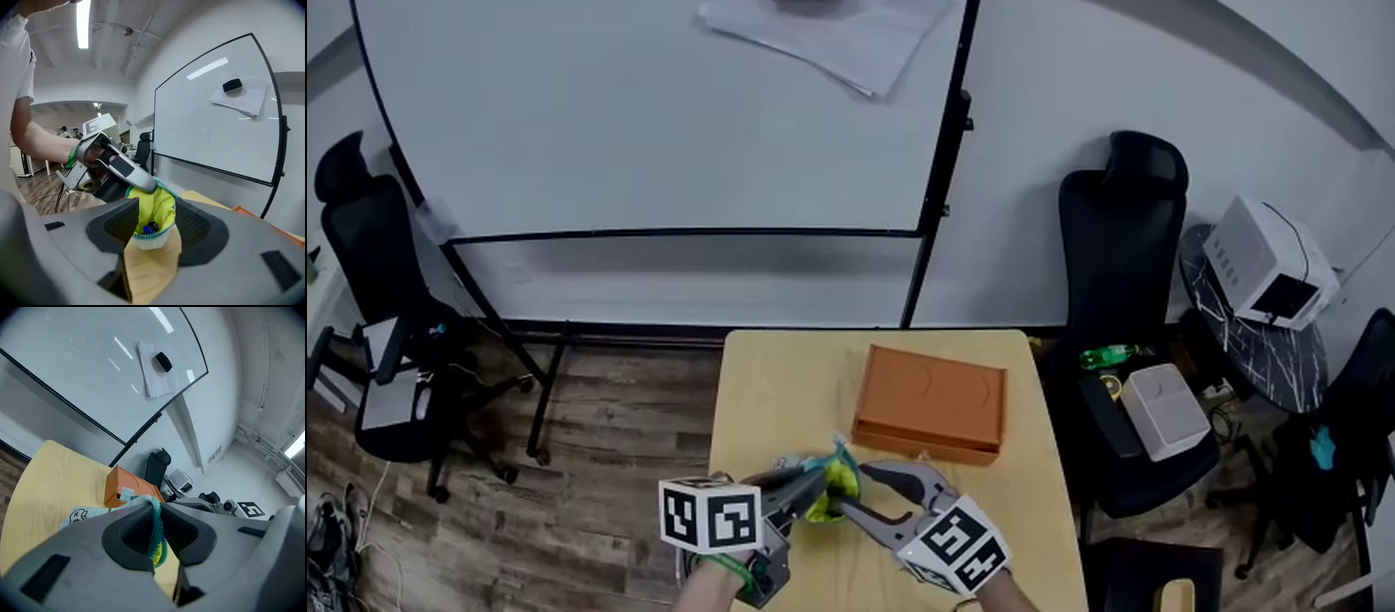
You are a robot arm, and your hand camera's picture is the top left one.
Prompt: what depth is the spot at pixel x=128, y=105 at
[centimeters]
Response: approximately 252.1 cm

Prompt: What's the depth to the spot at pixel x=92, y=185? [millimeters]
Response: approximately 139 mm

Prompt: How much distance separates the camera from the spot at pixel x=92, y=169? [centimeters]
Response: approximately 14.2 cm

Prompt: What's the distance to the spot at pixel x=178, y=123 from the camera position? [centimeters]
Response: approximately 75.6 cm

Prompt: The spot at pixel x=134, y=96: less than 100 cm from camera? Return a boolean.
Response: false

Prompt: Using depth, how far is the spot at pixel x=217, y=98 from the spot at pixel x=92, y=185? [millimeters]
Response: approximately 695 mm

